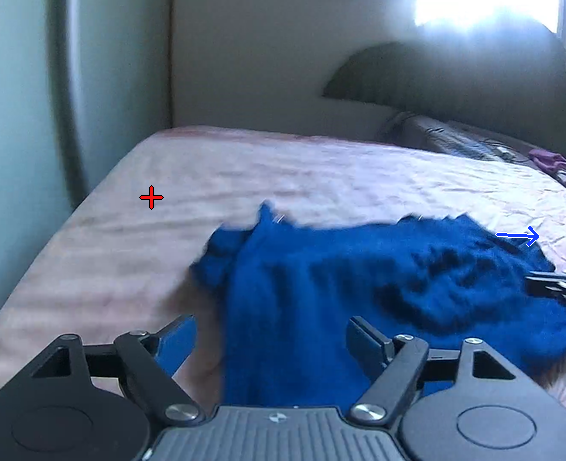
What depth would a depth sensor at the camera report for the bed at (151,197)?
415 mm.
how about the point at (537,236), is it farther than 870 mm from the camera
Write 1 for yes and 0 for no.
0
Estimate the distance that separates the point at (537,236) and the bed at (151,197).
652 mm.
